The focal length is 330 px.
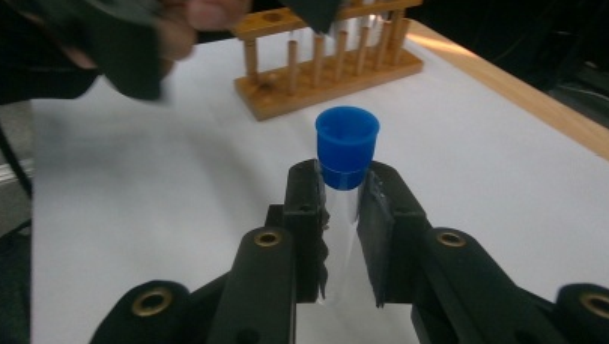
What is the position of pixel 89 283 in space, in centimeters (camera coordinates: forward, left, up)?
(22.4, 14.7, -7.6)

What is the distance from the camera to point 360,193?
0.08 m

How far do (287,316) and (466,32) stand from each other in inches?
64.39

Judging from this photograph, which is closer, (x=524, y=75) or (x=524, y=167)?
(x=524, y=167)

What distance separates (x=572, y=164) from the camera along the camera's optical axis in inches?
12.75

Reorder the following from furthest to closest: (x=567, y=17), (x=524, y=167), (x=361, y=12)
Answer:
(x=567, y=17) > (x=361, y=12) > (x=524, y=167)

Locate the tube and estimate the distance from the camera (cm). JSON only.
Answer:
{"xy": [343, 188], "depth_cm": 7.9}

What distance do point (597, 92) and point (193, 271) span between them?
6.903 ft

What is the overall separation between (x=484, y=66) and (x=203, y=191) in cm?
45.7

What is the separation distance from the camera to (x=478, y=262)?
6.1 centimetres

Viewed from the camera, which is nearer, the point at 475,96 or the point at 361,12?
the point at 361,12

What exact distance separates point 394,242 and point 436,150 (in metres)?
0.28

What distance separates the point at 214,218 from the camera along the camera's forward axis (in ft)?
0.86

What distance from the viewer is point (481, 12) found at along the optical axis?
4.315 ft

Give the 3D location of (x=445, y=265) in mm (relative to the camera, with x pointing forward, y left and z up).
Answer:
(61, -26, -17)

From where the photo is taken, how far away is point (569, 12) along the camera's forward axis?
1251mm

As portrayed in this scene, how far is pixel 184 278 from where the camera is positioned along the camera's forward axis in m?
0.23

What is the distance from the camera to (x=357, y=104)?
379 millimetres
